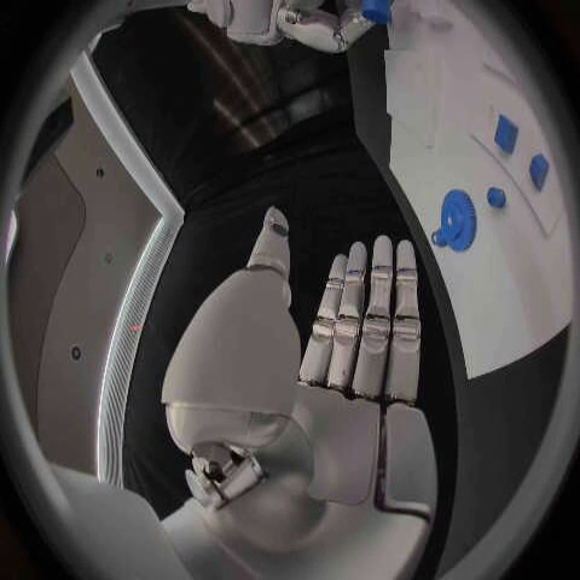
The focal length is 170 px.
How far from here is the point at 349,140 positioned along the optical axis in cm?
103.0

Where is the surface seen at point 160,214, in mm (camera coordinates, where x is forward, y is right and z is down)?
(1283, -1353, -623)

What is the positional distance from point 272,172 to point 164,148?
41.30 inches

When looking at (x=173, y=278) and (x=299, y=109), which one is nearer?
(x=299, y=109)

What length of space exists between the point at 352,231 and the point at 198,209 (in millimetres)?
1543

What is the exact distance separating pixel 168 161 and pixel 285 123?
1.13 meters

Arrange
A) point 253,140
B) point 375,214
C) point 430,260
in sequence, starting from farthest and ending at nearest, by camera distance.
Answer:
point 253,140 → point 375,214 → point 430,260

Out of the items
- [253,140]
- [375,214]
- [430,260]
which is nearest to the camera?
[430,260]

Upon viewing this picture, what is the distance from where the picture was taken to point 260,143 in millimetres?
1097

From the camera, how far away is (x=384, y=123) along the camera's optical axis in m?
0.26

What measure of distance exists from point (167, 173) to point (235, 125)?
0.84 metres

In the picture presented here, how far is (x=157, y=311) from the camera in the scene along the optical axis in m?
1.13

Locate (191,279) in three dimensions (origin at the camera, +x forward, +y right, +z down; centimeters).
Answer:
(110.5, -76.5, -6.4)

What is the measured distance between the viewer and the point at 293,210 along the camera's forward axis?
1.02 m

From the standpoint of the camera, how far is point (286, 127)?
1.01 meters

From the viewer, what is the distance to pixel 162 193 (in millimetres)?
1255

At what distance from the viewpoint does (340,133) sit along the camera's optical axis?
1.01m

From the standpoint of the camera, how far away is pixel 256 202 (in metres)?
1.18

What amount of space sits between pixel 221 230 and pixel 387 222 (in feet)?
3.80

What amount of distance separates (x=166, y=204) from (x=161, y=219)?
0.436 ft

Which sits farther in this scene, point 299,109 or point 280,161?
point 280,161

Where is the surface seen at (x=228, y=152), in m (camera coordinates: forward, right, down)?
(1.142, -0.535, -0.937)

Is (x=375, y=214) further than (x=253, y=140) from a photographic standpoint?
No
